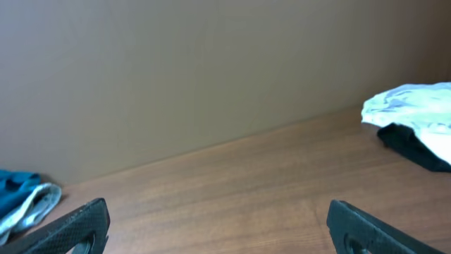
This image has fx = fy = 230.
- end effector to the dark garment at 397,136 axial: 0.291 metres
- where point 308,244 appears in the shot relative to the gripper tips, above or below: below
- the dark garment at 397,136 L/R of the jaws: right
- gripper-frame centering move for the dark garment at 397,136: 0.308 metres to the right and 0.113 metres down
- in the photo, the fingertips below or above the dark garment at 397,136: below
